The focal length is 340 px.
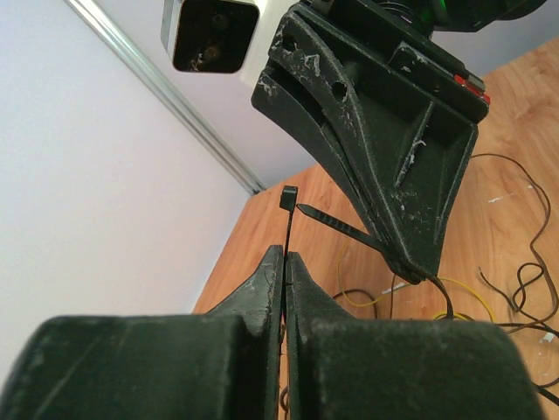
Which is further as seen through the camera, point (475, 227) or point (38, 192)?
point (38, 192)

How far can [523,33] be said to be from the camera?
0.53 m

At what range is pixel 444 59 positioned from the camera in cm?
15.4

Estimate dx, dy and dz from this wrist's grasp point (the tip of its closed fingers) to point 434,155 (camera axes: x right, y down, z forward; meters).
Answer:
(0.068, -0.045, 0.004)

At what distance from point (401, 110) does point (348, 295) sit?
11.37 inches

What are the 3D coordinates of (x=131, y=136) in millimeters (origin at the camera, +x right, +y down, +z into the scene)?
(-316, -157, 698)

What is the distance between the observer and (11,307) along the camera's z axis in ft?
1.52

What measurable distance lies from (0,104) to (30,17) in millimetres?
203

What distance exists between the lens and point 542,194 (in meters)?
0.33

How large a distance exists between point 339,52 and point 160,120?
707 mm

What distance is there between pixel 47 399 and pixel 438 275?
1.187 feet

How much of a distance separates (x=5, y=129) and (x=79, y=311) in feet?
1.01

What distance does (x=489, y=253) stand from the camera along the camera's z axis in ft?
1.05

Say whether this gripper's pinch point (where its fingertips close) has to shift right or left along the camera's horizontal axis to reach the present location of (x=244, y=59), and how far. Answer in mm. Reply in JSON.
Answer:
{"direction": "left", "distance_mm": 22}

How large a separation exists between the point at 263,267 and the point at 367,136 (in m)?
0.07

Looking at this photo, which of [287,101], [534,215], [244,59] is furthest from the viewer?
[534,215]

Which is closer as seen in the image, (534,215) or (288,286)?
(288,286)

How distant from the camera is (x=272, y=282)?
102 millimetres

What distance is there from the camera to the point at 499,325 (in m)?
0.27

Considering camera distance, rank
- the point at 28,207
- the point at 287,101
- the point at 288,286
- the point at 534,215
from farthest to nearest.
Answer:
the point at 28,207, the point at 534,215, the point at 287,101, the point at 288,286

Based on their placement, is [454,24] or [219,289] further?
[219,289]

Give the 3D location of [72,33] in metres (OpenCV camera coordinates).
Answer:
(-0.425, -0.359, 0.675)

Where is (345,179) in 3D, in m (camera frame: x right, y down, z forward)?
(0.026, -0.014, 0.147)

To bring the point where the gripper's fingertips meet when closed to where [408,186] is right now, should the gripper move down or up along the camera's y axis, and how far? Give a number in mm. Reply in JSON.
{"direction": "up", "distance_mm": 29}

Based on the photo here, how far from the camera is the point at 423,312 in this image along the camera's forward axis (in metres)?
0.32

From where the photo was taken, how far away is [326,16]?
6.09 inches

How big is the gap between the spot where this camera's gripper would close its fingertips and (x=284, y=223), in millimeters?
493
